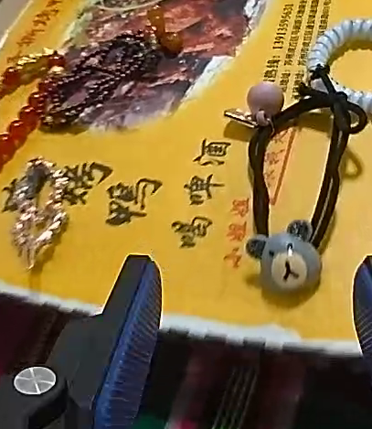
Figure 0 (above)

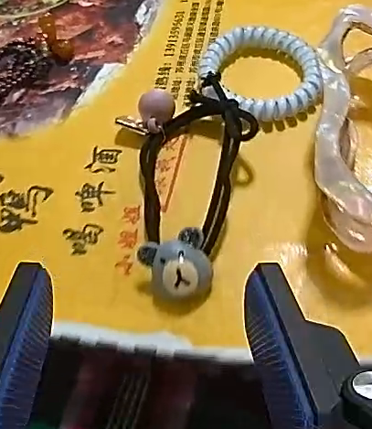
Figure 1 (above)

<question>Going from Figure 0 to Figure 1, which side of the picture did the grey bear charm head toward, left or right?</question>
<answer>left</answer>
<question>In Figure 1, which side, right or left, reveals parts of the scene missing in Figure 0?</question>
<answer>right</answer>
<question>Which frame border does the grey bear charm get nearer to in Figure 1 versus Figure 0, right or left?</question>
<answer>left</answer>
